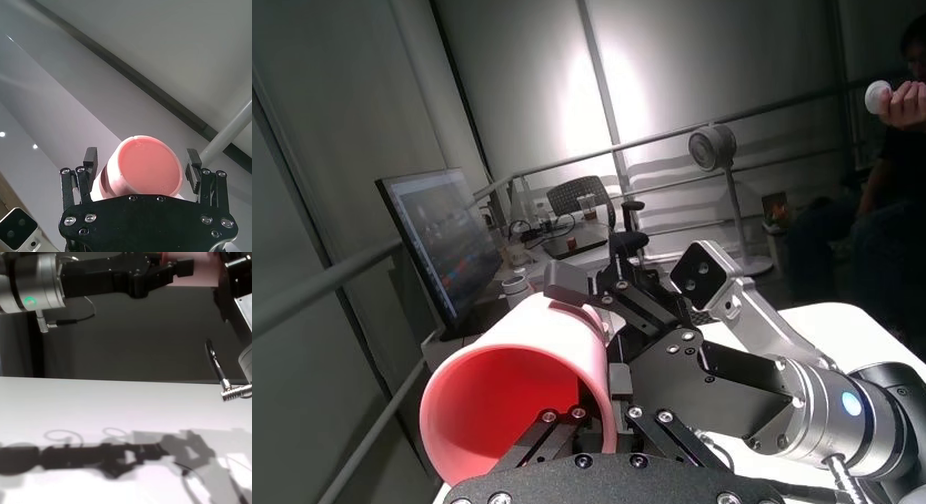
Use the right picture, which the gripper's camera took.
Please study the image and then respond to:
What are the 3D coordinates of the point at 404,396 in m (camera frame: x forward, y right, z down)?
(1.074, -0.465, 0.362)

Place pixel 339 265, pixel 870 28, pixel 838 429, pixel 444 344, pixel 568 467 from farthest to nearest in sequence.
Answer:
pixel 870 28 → pixel 444 344 → pixel 339 265 → pixel 838 429 → pixel 568 467

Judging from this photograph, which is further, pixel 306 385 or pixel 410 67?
pixel 410 67

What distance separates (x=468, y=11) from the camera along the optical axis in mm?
2911

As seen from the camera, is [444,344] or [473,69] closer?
[444,344]

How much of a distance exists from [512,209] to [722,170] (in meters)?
1.58

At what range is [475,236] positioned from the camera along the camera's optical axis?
138.1 cm

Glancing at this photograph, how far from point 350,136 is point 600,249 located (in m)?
0.99

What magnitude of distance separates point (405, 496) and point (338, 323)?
1.898 ft

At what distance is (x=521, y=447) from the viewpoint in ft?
0.44

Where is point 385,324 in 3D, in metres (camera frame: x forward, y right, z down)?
(1.410, -0.672, 0.241)

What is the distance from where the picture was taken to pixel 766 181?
10.103ft

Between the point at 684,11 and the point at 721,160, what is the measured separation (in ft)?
3.31

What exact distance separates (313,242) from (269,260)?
176 mm

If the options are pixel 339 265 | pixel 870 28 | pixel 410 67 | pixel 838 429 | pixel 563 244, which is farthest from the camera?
pixel 870 28

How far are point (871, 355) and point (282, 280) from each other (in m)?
1.22

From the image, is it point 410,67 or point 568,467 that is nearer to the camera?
point 568,467

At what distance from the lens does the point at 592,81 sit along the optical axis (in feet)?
9.79

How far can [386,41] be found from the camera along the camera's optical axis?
79.76 inches

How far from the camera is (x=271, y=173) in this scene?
3.587 feet

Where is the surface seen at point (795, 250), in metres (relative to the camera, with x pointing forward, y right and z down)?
(2.093, 0.988, -0.005)

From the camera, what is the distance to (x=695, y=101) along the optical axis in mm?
2959

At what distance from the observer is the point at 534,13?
2.88m
